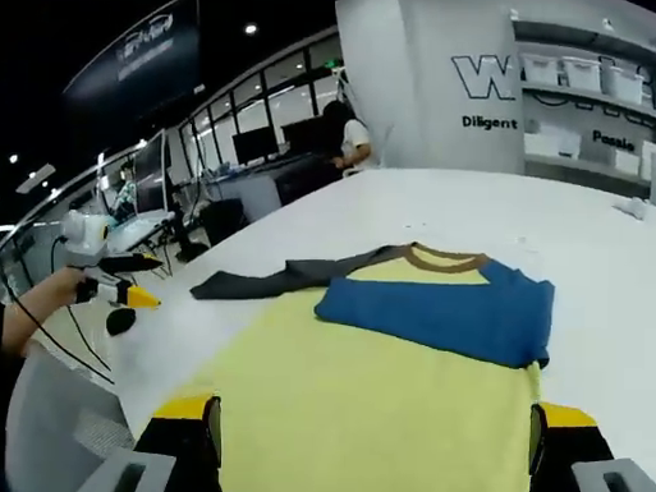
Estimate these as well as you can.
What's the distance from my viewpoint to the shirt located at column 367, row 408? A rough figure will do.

20 centimetres

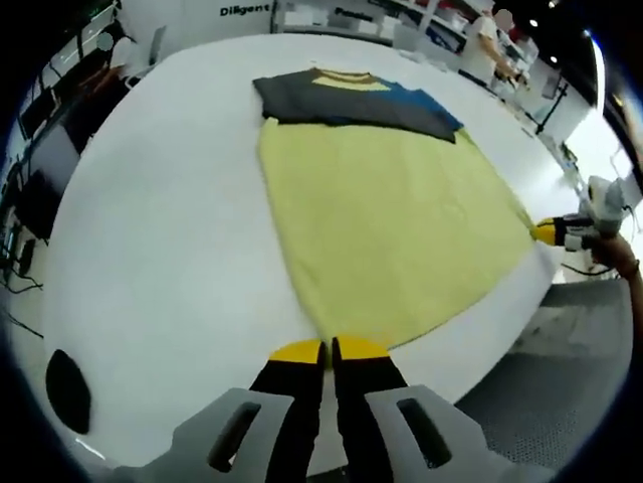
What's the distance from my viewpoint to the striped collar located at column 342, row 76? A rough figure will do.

31 centimetres

